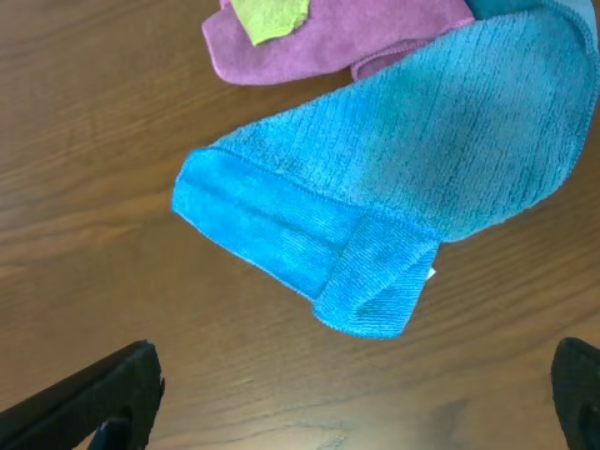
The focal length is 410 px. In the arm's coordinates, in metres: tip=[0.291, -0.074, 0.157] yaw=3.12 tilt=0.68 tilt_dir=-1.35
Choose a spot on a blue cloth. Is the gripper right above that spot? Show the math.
Blue cloth: pixel (363, 179)
Where the gripper would land: (401, 339)
Offset right in the picture ≈ -0.021 m
Offset up in the picture ≈ 0.102 m
Picture right, in the arm's axes = (cos(yaw), sin(yaw)) = (cos(3.12), sin(3.12)) = (-1.000, 0.022)
Picture up, in the arm's axes = (-sin(yaw), cos(yaw)) = (-0.022, -1.000)
Move = offset right × picture right + offset up × picture up = -0.021 × (-1.000, 0.022) + 0.102 × (-0.022, -1.000) = (0.019, -0.102) m
Goal = tip + move = (0.291, -0.074) + (0.019, -0.102) = (0.310, -0.176) m
Length of the move = √(0.019² + (-0.102)²) = 0.104 m
Lined up (within 0.02 m)? 0.104 ≥ 0.02, so no
